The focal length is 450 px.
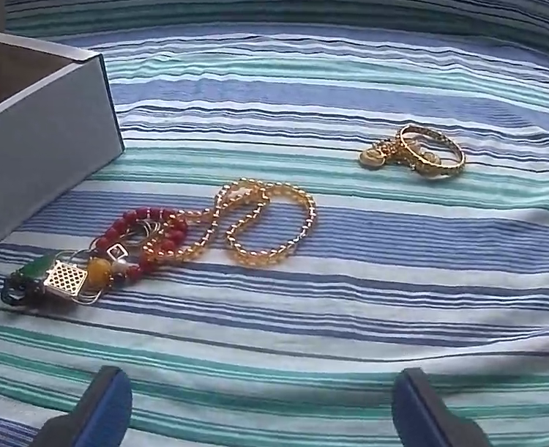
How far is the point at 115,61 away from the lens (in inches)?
22.60

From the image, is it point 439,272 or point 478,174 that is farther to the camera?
point 478,174

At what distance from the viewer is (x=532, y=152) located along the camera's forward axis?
1.297 ft

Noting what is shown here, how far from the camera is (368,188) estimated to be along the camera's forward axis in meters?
0.359

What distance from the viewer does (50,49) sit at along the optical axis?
0.360m

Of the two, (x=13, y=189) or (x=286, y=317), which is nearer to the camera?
(x=286, y=317)

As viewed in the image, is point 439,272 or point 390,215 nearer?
point 439,272

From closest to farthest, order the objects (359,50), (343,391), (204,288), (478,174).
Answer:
(343,391) → (204,288) → (478,174) → (359,50)

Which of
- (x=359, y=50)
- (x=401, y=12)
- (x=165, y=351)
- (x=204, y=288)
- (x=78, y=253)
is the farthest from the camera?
(x=401, y=12)

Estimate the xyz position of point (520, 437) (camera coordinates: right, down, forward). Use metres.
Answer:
(0.139, 0.117, 0.204)

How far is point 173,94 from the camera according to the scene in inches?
19.12

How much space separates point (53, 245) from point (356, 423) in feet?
0.834

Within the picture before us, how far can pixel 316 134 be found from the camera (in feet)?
1.366

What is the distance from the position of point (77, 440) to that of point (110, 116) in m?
0.343

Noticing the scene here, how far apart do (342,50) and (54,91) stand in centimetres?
38.4

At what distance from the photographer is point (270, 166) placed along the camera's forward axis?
38.1 cm

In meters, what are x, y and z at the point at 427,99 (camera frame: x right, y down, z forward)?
(0.170, -0.139, 0.468)

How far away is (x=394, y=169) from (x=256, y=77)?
0.222m

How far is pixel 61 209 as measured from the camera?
0.350 m

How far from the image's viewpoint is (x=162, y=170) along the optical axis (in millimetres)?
382

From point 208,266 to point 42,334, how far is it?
12.3 cm

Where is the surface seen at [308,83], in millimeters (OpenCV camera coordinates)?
(39, -159, 495)

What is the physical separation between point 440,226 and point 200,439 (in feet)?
0.747
